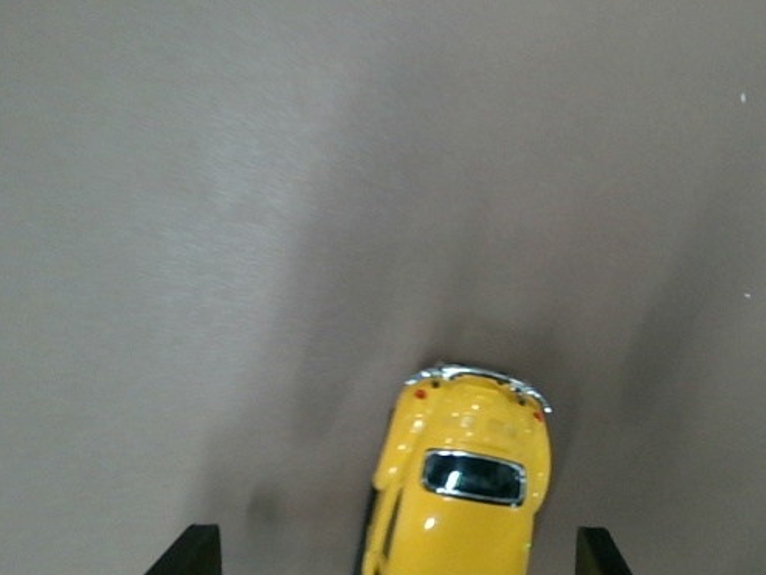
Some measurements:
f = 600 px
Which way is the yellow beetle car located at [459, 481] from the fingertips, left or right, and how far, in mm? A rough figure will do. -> right by 15 mm
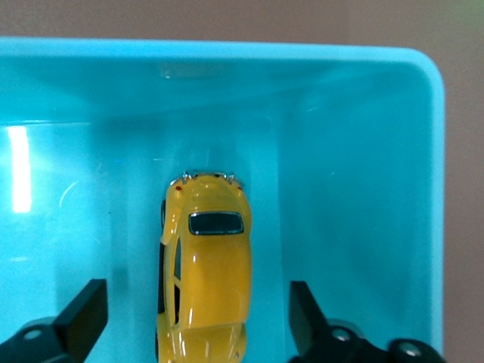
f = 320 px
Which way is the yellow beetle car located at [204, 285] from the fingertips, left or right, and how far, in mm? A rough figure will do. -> right by 4 mm
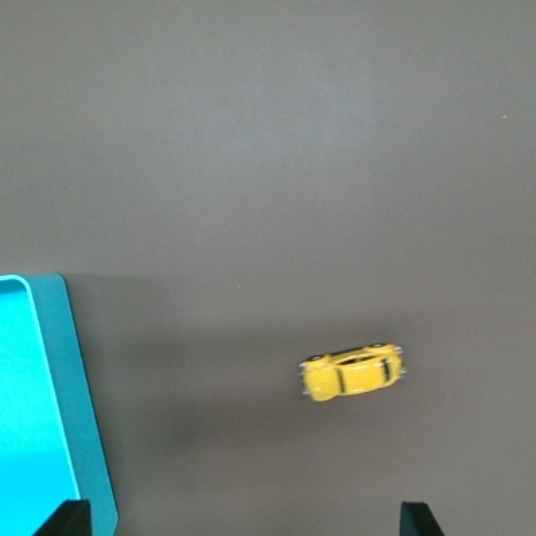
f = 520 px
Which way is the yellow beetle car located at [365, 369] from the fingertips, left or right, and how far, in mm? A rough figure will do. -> right by 92 mm
